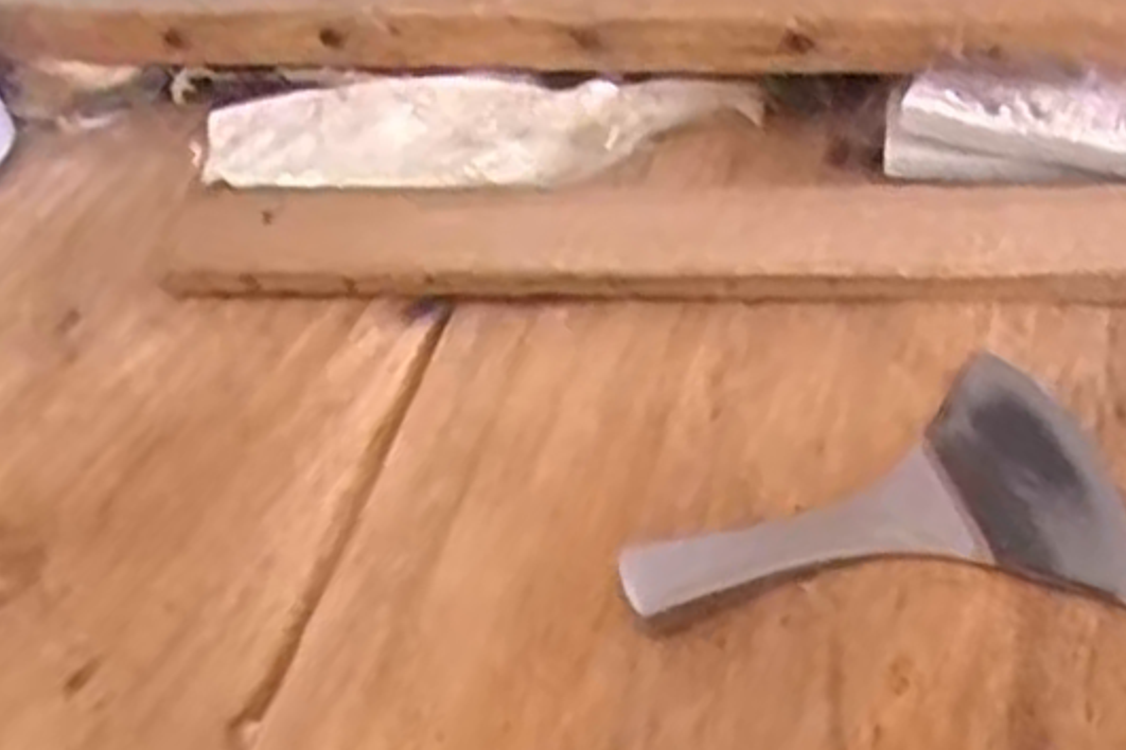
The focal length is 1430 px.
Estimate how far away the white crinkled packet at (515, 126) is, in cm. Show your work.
Edges: (206, 123), (760, 123)
Actual size ≈ 20.9 cm
Size in the image = 760 - 206 = 554 px
Distance from the camera = focal length * actual size / size in the image = 1430 * 20.9 / 554 = 53.9 cm
